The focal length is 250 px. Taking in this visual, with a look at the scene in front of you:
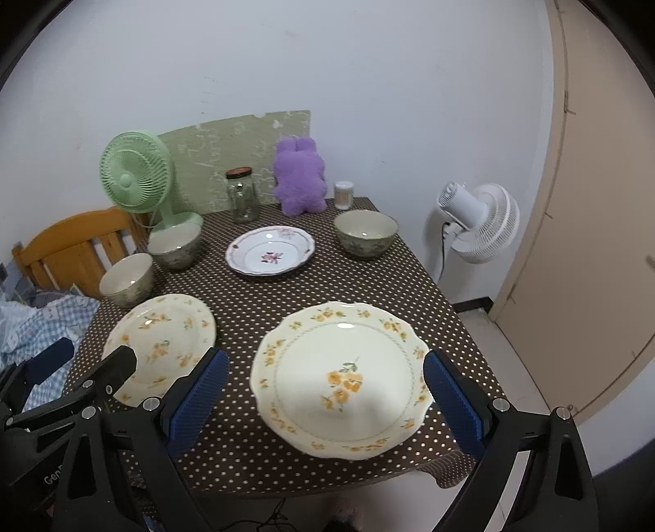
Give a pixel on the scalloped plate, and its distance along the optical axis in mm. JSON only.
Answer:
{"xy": [339, 392], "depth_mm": 274}

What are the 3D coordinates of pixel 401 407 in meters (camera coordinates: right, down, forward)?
(0.085, 0.142, 0.247)

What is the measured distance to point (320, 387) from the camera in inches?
10.98

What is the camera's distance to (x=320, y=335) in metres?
0.330

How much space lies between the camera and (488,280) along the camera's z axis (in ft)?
3.942

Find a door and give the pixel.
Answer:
(593, 246)

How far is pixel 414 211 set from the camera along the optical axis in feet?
2.787

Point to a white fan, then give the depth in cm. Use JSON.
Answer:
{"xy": [478, 220], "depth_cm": 67.0}

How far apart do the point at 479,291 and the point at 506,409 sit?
4.730ft

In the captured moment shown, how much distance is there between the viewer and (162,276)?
0.465 m

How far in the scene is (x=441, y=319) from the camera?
37.0cm

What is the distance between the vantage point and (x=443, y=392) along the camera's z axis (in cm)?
8.4

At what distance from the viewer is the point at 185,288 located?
431 mm

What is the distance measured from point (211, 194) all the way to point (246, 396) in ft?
2.055

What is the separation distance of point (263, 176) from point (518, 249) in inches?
48.09

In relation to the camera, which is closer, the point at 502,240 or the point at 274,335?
the point at 274,335

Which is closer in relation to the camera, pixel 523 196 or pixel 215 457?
pixel 215 457

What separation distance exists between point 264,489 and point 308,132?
76.9 centimetres

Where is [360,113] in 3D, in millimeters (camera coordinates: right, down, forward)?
(102, -482, 613)

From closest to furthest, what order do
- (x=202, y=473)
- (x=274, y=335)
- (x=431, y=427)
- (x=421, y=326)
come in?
(x=202, y=473)
(x=431, y=427)
(x=274, y=335)
(x=421, y=326)
